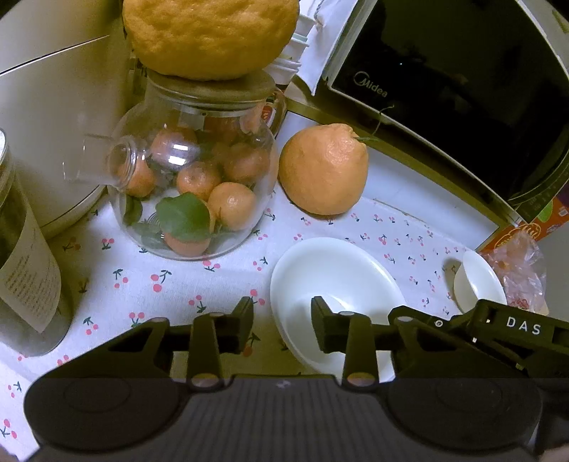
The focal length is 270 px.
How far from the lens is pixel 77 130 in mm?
112

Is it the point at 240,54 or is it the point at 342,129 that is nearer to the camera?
the point at 240,54

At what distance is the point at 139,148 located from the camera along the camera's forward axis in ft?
0.432

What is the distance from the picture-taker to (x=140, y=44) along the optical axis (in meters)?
0.080

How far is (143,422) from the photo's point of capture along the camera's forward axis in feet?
0.132

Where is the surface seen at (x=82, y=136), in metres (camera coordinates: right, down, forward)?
(-0.122, -0.064, 0.117)

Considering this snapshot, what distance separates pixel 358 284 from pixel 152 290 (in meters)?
0.157

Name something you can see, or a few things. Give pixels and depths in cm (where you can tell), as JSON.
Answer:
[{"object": "microwave", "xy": [444, 82], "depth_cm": 19.5}, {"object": "white bowl", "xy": [334, 284], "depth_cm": 21.0}, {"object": "big citrus fruit", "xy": [210, 32], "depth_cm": 7.8}, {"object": "cherry-print cloth", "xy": [149, 280], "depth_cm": 16.5}, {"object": "labelled bottle", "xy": [25, 259]}, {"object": "plastic bag", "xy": [519, 263]}]

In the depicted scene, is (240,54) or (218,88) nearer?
(240,54)

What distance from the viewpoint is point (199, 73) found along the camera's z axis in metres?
0.101

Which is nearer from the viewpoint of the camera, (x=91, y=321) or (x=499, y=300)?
(x=91, y=321)

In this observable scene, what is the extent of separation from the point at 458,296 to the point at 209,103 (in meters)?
0.343

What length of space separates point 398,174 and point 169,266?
0.314 meters

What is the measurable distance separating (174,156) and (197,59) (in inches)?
2.66

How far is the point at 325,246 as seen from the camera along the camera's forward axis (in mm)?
203

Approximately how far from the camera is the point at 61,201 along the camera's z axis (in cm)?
12.7

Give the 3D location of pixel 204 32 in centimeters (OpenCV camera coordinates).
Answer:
(-3.1, -8.3, 7.7)

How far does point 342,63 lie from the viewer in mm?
201
